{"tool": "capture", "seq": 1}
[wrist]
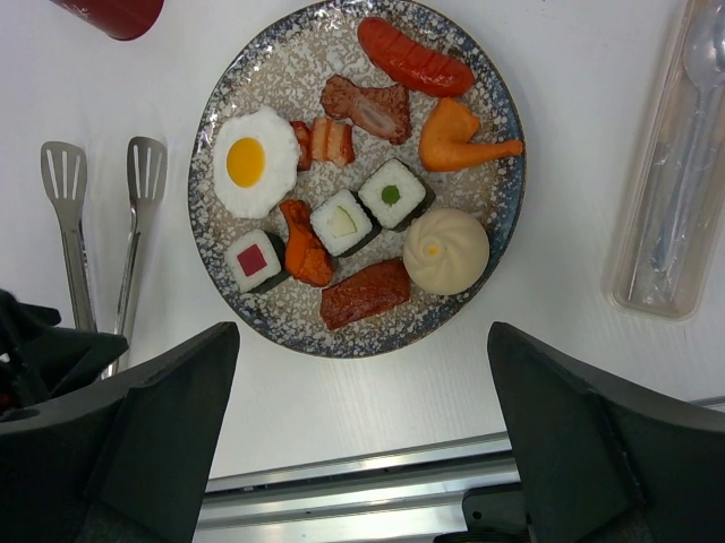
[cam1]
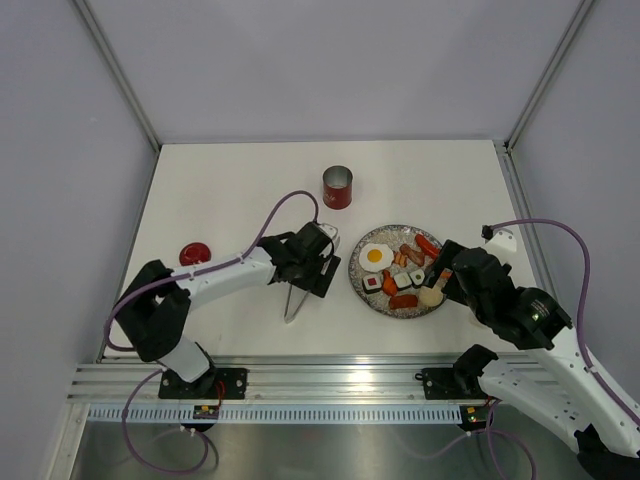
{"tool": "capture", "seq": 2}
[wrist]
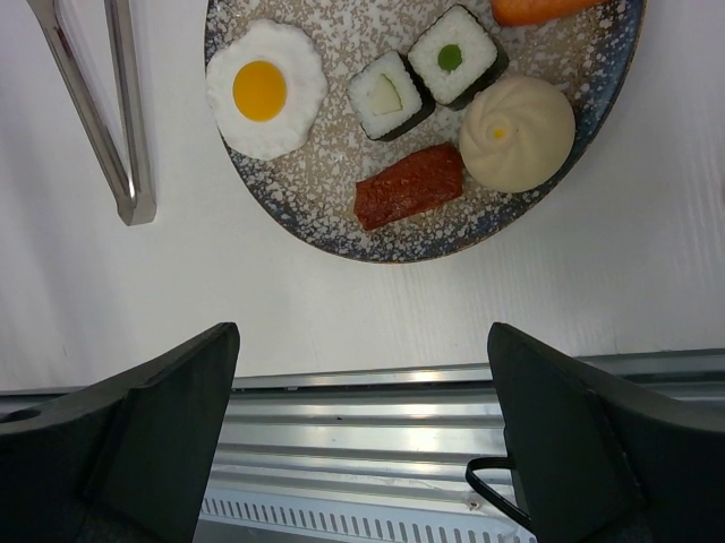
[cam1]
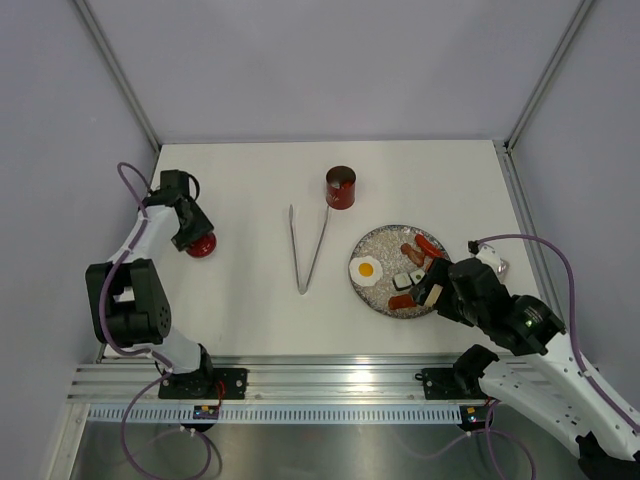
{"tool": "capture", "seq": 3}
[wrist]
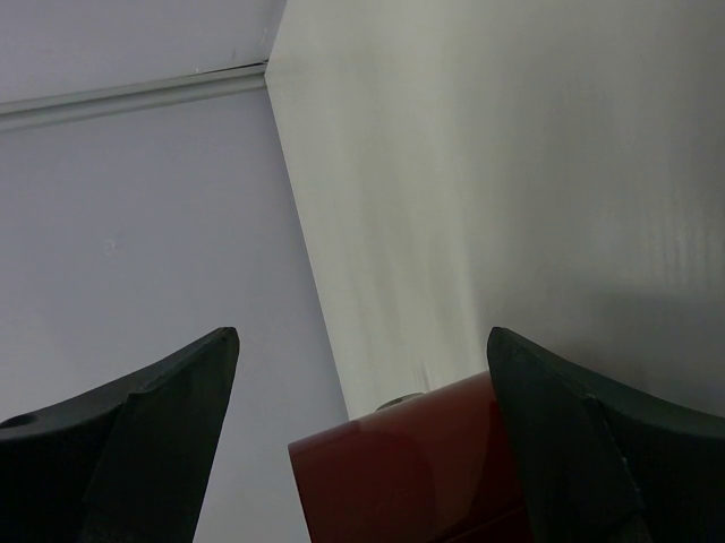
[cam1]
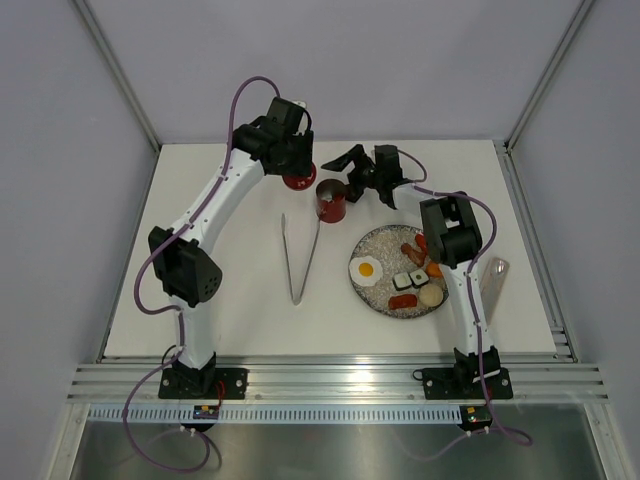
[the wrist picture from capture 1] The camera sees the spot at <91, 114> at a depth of 17.4 inches.
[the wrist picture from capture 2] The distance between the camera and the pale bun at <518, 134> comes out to 8.5 inches.
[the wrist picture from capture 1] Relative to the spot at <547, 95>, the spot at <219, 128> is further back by 2.7 inches.
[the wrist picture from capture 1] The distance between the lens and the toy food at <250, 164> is 13.8 inches.
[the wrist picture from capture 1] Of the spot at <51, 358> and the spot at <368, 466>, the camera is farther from the spot at <368, 466>.
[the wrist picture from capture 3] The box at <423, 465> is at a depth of 4.7 inches.
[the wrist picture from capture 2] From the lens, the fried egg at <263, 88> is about 11.9 inches away.
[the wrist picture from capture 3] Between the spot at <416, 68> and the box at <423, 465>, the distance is 6.4 inches.
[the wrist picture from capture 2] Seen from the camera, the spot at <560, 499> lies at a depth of 3.7 inches.
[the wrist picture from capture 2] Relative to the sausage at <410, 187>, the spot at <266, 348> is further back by 4.3 inches.
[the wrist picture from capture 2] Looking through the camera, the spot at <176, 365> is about 4.1 inches away.
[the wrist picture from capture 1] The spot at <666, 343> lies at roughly 11.4 inches from the camera.
